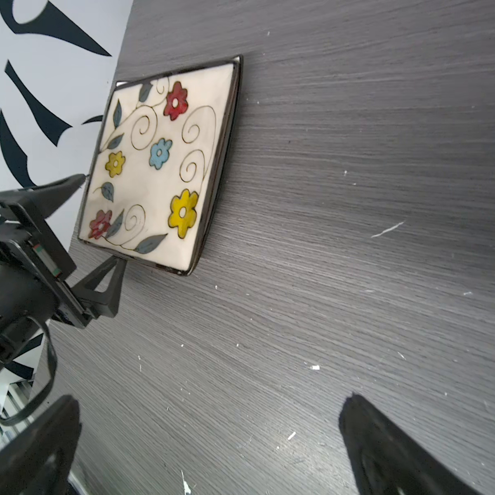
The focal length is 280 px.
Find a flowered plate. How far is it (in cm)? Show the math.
Pixel: (162, 141)
Endpoints: (134, 258), (181, 70)
Size in the image = √((181 − 134)² + (258 − 70)²) = 194 px
Physical size ≈ 21.0 cm
Depth = focal length × physical size / size in the image = 280 × 21.0 / 194 = 30.3 cm
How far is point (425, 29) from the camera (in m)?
0.218
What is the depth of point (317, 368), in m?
0.227
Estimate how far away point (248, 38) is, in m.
0.312
